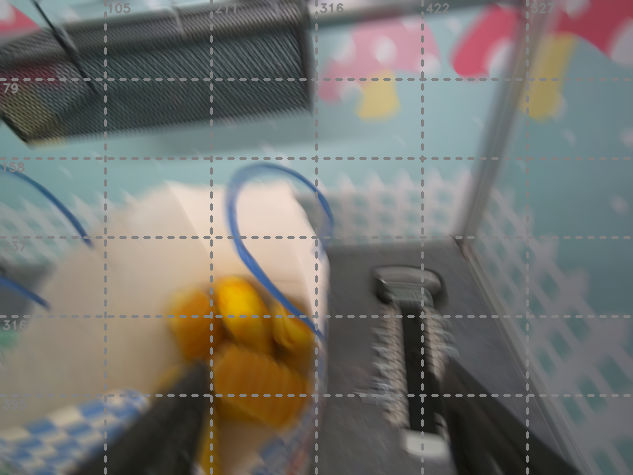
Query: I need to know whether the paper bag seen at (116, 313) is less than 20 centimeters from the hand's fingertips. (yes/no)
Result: no
